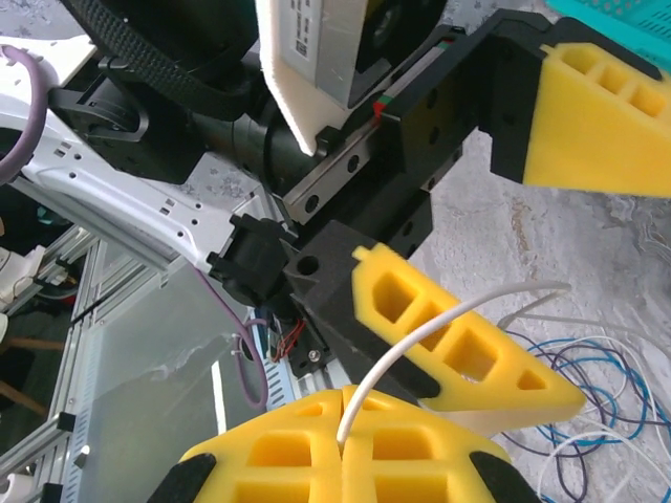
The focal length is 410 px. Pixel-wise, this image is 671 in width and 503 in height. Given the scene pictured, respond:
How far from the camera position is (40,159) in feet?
1.201

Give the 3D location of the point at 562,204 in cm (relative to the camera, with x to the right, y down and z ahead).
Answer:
(22.7, -4.7, 40.9)

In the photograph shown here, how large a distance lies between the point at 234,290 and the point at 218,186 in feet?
1.152

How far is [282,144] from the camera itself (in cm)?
15.4

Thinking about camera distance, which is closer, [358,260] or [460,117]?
[358,260]

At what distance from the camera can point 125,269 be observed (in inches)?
35.86

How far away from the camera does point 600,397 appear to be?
0.306m

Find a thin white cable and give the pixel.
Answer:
(419, 335)

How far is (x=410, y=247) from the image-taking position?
16.9cm

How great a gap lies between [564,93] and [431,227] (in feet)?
0.223

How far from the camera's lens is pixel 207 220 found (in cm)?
41.2

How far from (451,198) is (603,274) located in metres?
0.188

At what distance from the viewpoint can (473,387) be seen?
9.2cm

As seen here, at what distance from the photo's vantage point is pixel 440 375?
0.306 ft

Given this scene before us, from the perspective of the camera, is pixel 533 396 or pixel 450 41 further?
pixel 450 41

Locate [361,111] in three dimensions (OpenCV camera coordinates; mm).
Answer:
(8, -47, 136)

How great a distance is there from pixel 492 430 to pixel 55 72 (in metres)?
0.284

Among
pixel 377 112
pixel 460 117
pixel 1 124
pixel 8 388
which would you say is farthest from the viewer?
pixel 8 388
